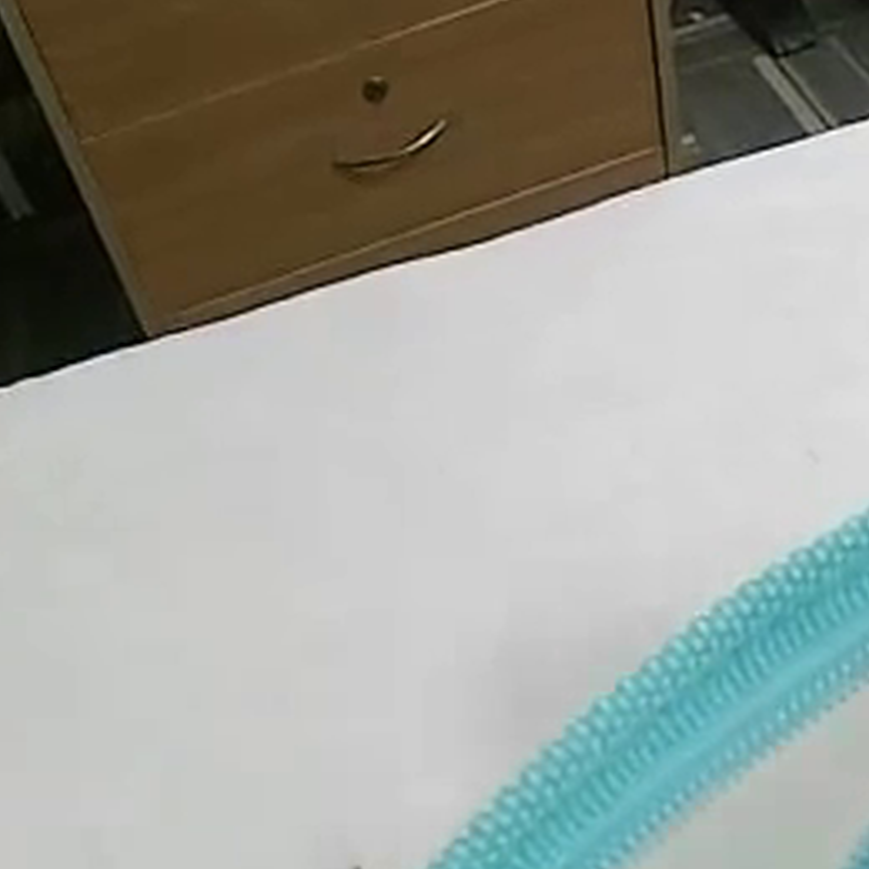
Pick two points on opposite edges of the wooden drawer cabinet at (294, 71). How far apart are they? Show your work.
True span: about 67.4 cm
Edges: (31, 71), (656, 71)
Span in the image = 656 - 31 = 625 px
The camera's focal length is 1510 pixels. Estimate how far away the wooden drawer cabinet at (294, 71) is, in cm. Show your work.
Depth = focal length * true span / span in the image = 1510 * 67.4 / 625 = 162.8 cm
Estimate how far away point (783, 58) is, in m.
2.46
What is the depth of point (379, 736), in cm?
48.7
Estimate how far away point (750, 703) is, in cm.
14.8
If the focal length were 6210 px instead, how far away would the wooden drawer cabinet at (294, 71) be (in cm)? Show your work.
Depth = focal length * true span / span in the image = 6210 * 67.4 / 625 = 669.7 cm
